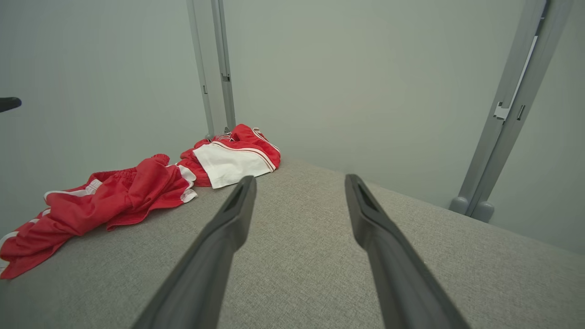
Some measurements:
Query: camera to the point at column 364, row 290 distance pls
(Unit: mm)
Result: 211 mm.
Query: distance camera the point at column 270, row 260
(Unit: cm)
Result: 24.1 cm.
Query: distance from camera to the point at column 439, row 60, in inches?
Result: 18.9 in.
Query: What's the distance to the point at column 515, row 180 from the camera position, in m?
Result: 0.481 m.
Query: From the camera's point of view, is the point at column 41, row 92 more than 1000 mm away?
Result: No.
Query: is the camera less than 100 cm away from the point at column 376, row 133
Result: Yes.
